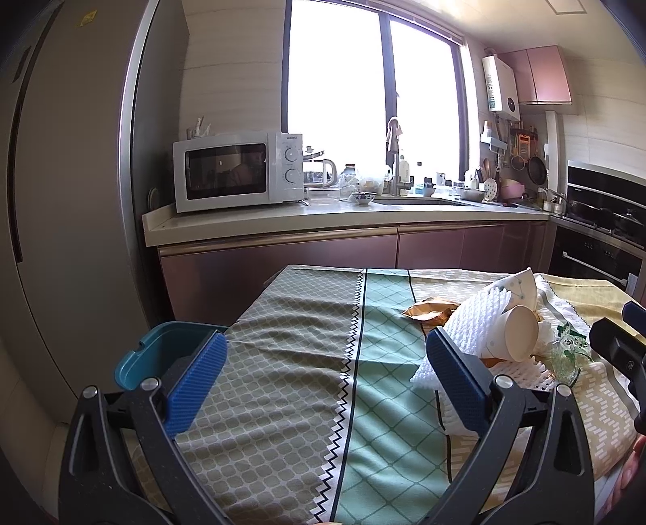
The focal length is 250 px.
The depth of the surface at (x=271, y=80) is 0.96 meters.
The depth of the surface at (x=153, y=185) is 0.62 meters.
The depth of the surface at (x=342, y=437) is 0.17 meters.
The depth of the surface at (x=200, y=394) is 0.08 meters.
The depth of the surface at (x=263, y=400) is 0.20 meters.
The depth of the surface at (x=299, y=455) is 0.15 meters.
From where the picture was taken, the surface at (x=245, y=400) is about 0.20 meters away.
In the real scene, the surface at (x=245, y=400) and the surface at (x=299, y=455) are separated by 0.08 meters, point to point.
